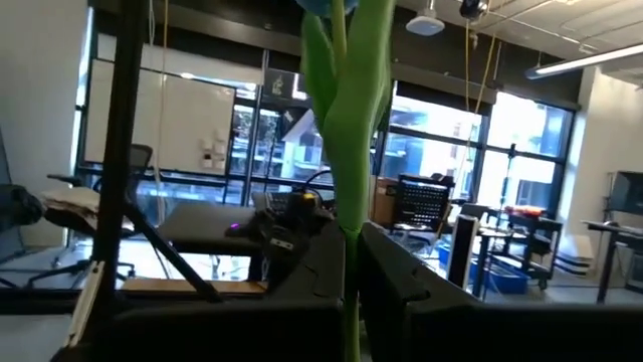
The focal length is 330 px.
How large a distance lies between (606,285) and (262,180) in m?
3.649

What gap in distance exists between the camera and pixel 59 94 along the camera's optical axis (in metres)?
2.750

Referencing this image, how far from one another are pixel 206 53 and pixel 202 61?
0.087 metres

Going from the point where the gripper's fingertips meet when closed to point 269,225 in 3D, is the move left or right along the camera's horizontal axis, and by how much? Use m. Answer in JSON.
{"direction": "left", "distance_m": 0.134}

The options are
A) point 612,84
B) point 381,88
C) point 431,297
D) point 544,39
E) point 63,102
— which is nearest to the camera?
point 431,297

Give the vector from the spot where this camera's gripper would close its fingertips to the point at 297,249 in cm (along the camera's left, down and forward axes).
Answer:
(6.4, 10.6, 49.1)

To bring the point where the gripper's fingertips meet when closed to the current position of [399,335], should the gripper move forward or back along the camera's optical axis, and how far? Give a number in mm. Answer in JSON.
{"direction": "back", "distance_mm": 45}

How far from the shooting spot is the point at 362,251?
89 millimetres

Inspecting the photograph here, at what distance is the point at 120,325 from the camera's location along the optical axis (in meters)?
0.035

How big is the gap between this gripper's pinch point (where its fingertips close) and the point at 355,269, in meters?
0.017

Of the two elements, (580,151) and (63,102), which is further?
(580,151)

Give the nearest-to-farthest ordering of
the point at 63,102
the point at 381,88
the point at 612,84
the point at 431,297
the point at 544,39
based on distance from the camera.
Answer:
the point at 431,297 → the point at 381,88 → the point at 63,102 → the point at 544,39 → the point at 612,84

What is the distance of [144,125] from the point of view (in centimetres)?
296.8

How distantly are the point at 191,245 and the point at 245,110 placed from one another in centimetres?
248.4

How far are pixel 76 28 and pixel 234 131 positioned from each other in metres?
1.529

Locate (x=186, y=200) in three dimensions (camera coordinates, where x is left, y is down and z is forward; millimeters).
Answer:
(1388, 182, 3211)

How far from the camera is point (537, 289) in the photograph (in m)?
3.922

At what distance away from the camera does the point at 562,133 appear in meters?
4.488

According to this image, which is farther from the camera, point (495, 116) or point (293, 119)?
point (495, 116)

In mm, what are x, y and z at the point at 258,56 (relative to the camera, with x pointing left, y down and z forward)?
(685, -1254, 3260)

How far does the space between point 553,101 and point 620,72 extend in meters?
0.818

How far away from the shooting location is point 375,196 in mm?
2648

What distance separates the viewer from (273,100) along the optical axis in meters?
3.371

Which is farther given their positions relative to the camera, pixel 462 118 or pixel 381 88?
pixel 462 118

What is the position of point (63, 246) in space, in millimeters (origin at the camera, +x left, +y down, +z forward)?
(2377, 583, 2916)

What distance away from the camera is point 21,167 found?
2.720m

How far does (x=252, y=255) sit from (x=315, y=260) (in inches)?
41.13
